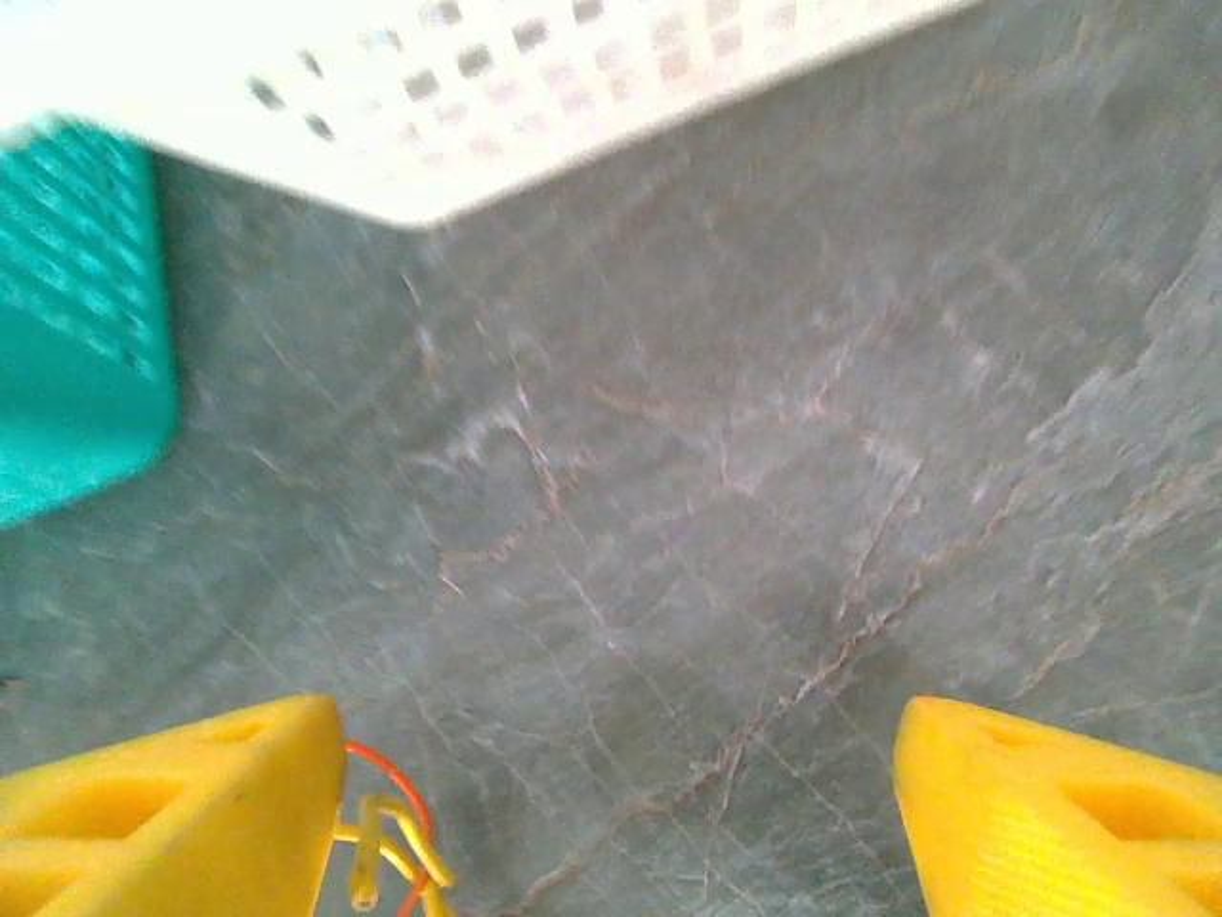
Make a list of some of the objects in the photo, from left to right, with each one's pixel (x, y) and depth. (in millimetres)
- teal plastic basket: [88, 396]; 168 mm
- white plastic basket: [396, 111]; 131 mm

